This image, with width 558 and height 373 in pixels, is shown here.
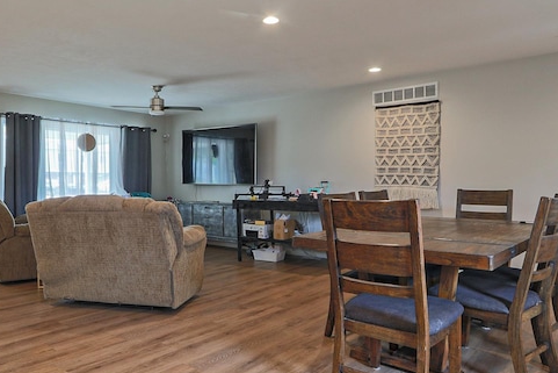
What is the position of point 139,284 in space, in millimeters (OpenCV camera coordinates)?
(-1100, 770, 3344)

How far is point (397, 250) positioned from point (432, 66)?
11.4ft

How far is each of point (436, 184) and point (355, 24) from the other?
229 centimetres

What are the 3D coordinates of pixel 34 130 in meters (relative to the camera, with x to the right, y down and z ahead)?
(-3.44, -0.78, 5.97)

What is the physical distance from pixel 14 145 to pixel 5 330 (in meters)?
3.65

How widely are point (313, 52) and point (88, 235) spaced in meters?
2.58

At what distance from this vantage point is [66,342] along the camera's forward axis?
2.75 metres

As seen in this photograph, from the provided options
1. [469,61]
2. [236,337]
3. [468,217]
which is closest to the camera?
[236,337]

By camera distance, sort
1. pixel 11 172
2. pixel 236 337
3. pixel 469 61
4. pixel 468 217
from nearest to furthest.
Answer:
1. pixel 236 337
2. pixel 468 217
3. pixel 469 61
4. pixel 11 172

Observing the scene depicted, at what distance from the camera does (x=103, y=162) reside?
6.87 metres

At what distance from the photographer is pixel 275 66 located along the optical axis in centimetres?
464

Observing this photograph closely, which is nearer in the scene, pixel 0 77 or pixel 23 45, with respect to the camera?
pixel 23 45

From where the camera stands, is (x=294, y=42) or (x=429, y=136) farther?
(x=429, y=136)

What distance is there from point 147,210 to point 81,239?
0.69 m

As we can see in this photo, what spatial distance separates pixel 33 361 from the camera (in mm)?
2426

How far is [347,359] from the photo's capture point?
2505mm

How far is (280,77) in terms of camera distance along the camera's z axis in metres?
5.10

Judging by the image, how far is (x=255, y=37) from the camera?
12.1 ft

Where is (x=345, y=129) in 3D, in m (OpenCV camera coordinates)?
(0.85, -0.73, 5.65)

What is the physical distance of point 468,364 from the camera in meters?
2.48

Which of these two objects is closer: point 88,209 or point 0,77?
point 88,209

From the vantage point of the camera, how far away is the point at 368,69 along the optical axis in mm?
4761

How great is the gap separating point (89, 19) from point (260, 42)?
4.54 feet
